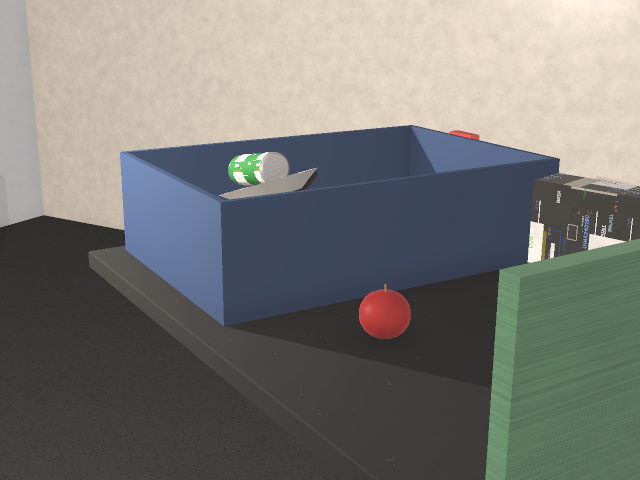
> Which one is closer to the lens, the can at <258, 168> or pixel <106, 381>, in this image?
the can at <258, 168>
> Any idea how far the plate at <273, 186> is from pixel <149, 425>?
1.71 m
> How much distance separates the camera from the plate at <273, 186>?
1.33 m
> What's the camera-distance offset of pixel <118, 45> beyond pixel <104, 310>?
0.92 m
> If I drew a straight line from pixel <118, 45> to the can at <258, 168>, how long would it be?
3.62 m
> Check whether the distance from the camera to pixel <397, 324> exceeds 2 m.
no
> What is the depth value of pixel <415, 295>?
1.28 m
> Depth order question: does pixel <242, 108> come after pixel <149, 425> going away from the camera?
yes
